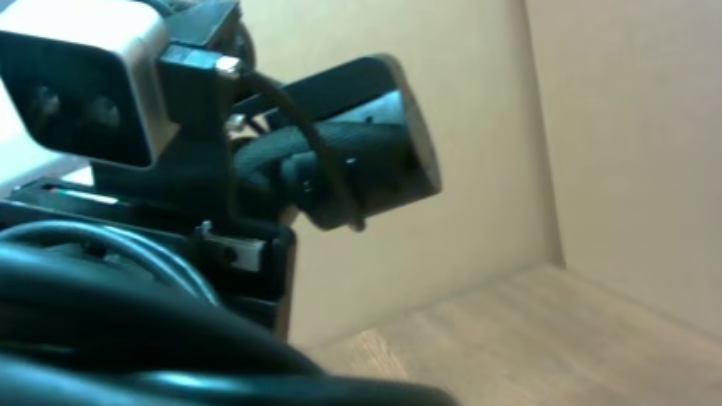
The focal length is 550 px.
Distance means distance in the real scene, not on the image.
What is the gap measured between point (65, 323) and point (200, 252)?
0.380ft

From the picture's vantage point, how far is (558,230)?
3.622ft

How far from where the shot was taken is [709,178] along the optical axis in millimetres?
679

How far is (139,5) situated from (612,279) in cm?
92.1

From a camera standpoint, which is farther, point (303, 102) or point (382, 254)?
point (382, 254)

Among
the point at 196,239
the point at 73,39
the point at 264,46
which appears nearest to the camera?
the point at 73,39

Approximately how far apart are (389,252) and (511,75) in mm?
396

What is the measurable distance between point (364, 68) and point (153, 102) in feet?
0.34

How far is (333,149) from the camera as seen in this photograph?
23.0 cm

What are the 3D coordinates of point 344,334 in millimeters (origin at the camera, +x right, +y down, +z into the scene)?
(-32, 249, 1030)

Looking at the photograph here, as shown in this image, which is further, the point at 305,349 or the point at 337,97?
the point at 305,349

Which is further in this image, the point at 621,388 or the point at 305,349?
the point at 305,349

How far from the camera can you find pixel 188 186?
183 millimetres

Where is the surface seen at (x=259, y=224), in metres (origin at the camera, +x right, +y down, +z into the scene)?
(-0.035, 0.007, 0.187)

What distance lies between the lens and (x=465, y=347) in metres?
0.88

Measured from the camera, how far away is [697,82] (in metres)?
0.67

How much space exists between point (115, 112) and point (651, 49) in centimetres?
74.0

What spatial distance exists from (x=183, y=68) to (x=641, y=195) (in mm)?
794

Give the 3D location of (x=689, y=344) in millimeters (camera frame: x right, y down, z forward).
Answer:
(440, 190, 733)

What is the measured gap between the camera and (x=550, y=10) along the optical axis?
90.3cm

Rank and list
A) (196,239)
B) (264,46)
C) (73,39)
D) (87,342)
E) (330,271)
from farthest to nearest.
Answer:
(330,271), (264,46), (196,239), (73,39), (87,342)

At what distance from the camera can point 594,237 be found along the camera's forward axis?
37.08 inches

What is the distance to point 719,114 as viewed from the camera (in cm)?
64.6
